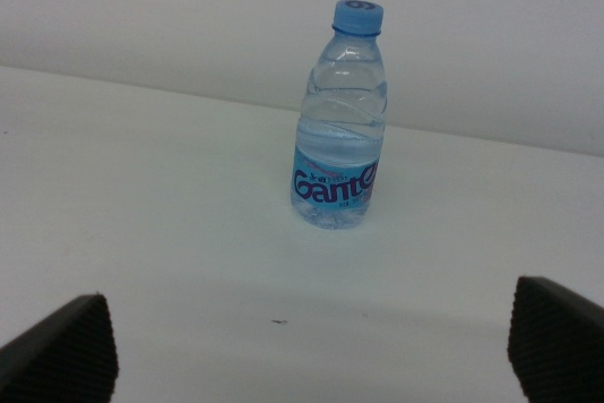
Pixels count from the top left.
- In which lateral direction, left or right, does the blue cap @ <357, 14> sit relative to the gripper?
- Right.
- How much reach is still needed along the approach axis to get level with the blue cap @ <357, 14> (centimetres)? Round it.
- 22 centimetres.
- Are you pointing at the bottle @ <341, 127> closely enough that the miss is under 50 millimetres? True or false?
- True.
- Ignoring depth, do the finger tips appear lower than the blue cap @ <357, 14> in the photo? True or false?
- True.
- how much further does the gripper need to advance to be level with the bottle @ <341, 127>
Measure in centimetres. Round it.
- 24 centimetres.
